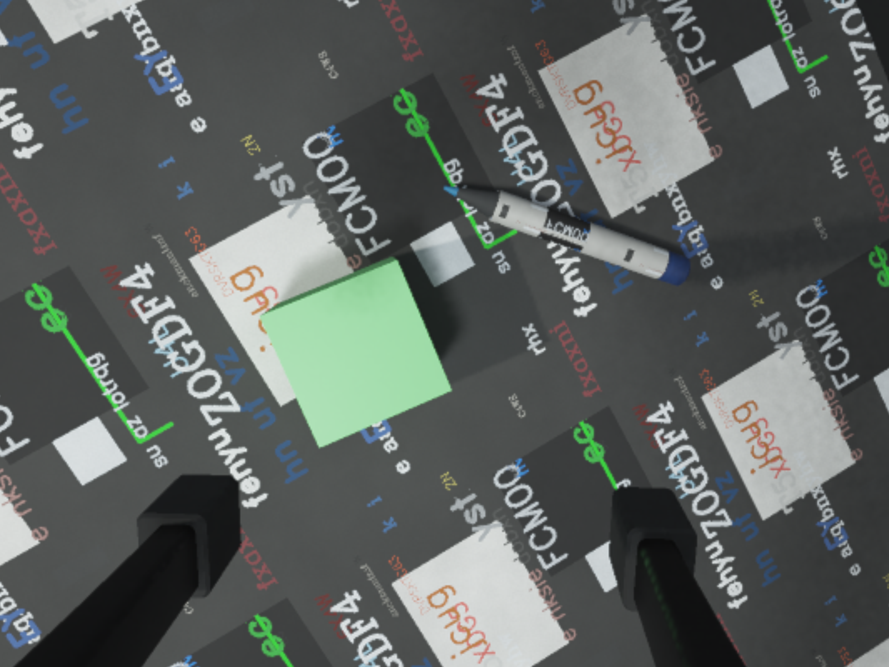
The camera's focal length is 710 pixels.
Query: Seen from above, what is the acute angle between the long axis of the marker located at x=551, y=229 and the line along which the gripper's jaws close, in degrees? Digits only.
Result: 17
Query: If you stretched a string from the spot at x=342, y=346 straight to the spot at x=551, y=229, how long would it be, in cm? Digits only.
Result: 9.3
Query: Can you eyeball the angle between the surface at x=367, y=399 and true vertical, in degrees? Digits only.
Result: 90
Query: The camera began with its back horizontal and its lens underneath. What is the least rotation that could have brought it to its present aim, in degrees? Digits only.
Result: 10
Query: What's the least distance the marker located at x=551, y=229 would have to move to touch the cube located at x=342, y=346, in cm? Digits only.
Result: 3.2
